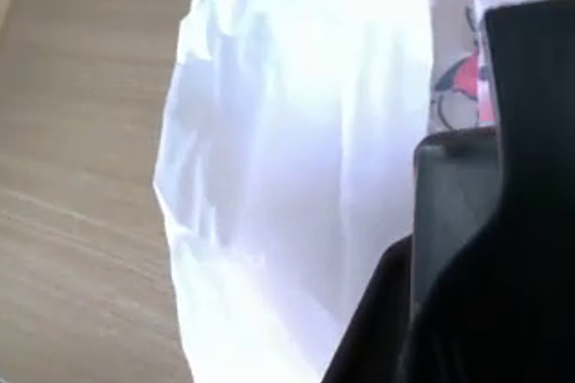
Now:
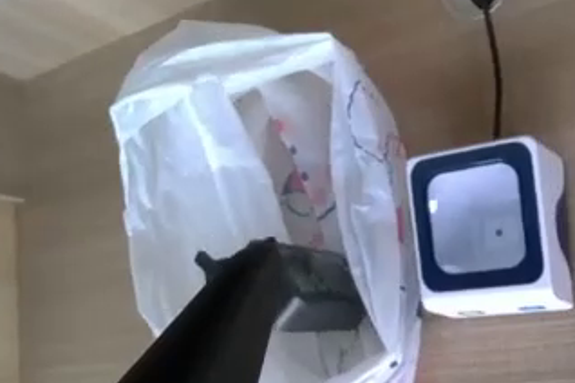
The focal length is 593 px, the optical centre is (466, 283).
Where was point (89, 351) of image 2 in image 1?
[60, 188]
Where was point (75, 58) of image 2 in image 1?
out of view
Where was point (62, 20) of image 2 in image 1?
out of view
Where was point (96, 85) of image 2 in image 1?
out of view
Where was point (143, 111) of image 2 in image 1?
out of view
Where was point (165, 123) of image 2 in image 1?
out of view
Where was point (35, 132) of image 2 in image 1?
out of view
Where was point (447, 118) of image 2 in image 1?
out of view
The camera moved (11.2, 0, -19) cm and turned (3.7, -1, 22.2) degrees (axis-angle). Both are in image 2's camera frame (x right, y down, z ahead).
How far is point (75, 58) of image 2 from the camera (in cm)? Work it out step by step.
Same point in image 1: out of view, so can't triangulate
Depth by eye ≈ 63.4 cm
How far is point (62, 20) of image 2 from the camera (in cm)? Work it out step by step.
Same point in image 1: out of view, so can't triangulate
Depth by eye ≈ 57.0 cm
